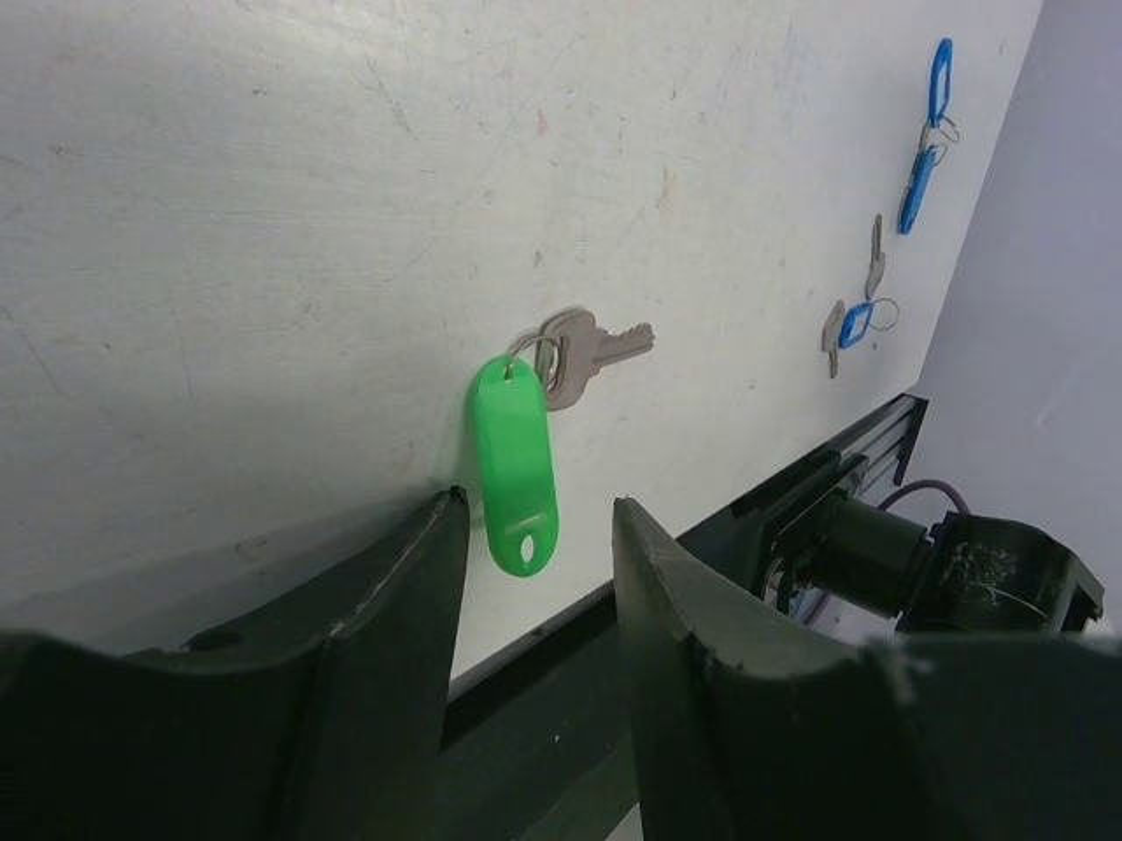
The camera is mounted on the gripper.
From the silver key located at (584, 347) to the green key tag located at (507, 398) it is 0.033 m.
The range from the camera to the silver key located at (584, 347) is 0.173 m.
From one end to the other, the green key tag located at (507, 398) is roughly 0.049 m.
